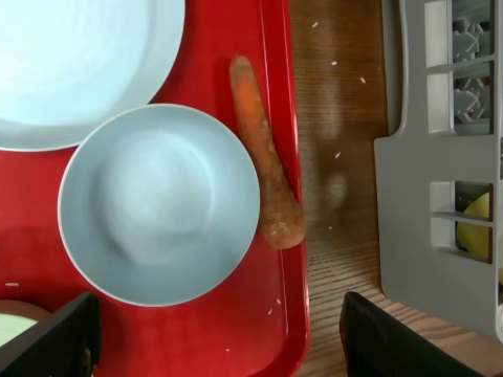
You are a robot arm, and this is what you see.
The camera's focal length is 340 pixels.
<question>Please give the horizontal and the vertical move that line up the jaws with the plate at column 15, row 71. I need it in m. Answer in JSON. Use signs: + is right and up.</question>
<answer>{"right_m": -0.123, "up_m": 0.047}</answer>
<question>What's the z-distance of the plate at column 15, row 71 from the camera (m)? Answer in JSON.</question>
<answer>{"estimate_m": 0.200}</answer>
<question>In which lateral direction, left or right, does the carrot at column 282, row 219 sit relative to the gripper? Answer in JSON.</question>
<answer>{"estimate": "right"}</answer>
